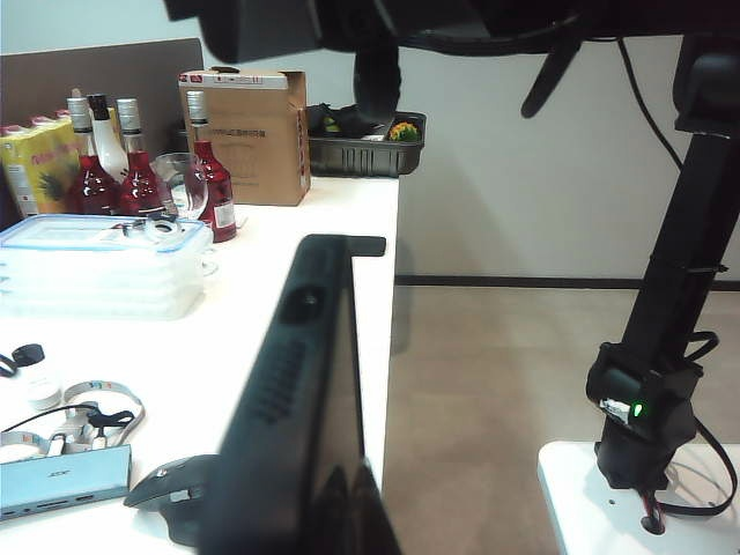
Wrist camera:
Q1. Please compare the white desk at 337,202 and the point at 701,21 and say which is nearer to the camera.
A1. It looks like the point at 701,21 is nearer.

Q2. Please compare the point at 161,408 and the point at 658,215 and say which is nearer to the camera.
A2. It looks like the point at 161,408 is nearer.

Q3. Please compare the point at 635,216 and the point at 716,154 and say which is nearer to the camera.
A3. It looks like the point at 716,154 is nearer.

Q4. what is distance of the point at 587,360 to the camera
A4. 196cm.

